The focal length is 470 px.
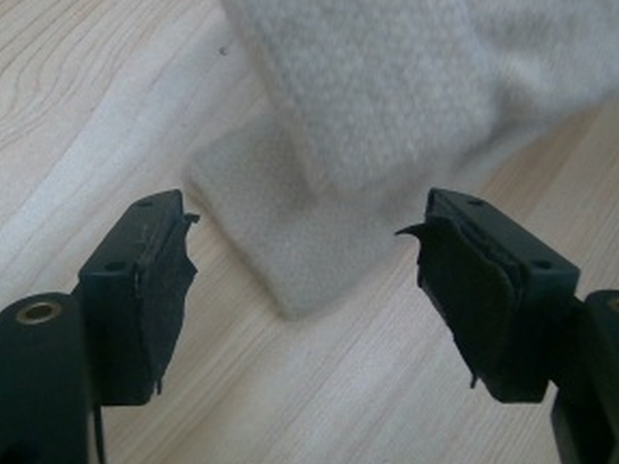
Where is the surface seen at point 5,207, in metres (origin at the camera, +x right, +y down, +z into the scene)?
(-0.112, -0.009, 0.164)

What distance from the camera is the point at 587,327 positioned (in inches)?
2.95

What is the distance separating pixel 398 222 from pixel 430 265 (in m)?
0.091

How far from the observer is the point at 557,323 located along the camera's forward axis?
0.268 ft

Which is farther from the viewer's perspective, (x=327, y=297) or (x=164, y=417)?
(x=327, y=297)

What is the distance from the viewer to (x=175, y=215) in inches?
3.94

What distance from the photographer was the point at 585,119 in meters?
0.250

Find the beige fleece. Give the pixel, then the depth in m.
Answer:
(323,235), 0.194 m

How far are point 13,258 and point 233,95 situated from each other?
0.356 ft

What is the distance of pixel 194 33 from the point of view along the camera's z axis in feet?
0.670

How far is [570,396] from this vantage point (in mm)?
77

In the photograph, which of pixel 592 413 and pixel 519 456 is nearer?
pixel 592 413

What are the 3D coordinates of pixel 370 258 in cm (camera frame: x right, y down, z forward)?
(2.5, 1.1, 19.7)

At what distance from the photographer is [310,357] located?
179 millimetres

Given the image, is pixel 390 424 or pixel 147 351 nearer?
pixel 147 351

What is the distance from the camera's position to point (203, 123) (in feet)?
0.635

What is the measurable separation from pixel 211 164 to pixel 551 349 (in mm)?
142

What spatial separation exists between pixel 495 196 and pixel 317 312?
0.103 meters
